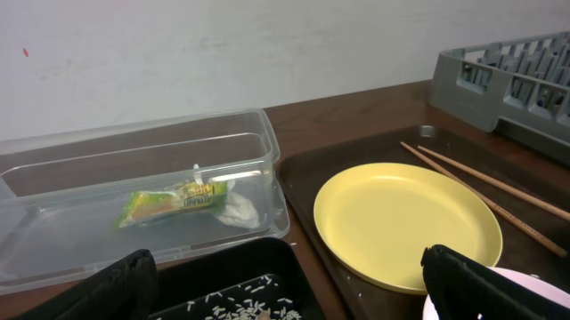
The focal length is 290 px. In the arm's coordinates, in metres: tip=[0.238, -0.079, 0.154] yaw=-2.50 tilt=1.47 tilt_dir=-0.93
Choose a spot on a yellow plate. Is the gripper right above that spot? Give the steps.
Yellow plate: pixel (394, 209)
Going straight down, the gripper lands: below the image
Gap right in the image: about 0.122 m
Gap up in the image: about 0.193 m
Image right, in the arm's axes = (cos(yaw), sin(yaw)) = (cos(-2.50), sin(-2.50)) = (-0.801, -0.598)
Image up, in the arm's axes = (-sin(yaw), cos(yaw)) = (0.598, -0.801)
Move = gap right * image right + gap up * image up = 0.122 * (-0.801, -0.598) + 0.193 * (0.598, -0.801) = (0.018, -0.228) m
New position = tip + move = (0.238, -0.079) + (0.018, -0.228) = (0.256, -0.307) m
Distance to move = sqrt(0.018^2 + (-0.228)^2) = 0.229 m
Lined up (within 0.02 m)? 0.229 >= 0.02, so no
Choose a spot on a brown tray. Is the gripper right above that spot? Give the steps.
Brown tray: pixel (309, 168)
Going straight down, the gripper lands: below the image
Gap right in the image: about 0.028 m
Gap up in the image: about 0.286 m
Image right, in the arm's axes = (cos(yaw), sin(yaw)) = (cos(-2.50), sin(-2.50)) = (-0.801, -0.598)
Image up, in the arm's axes = (-sin(yaw), cos(yaw)) = (0.598, -0.801)
Move = gap right * image right + gap up * image up = 0.028 * (-0.801, -0.598) + 0.286 * (0.598, -0.801) = (0.149, -0.246) m
New position = tip + move = (0.238, -0.079) + (0.149, -0.246) = (0.387, -0.325) m
Distance to move = sqrt(0.149^2 + (-0.246)^2) = 0.288 m
Lined up (within 0.02 m)? 0.288 >= 0.02, so no
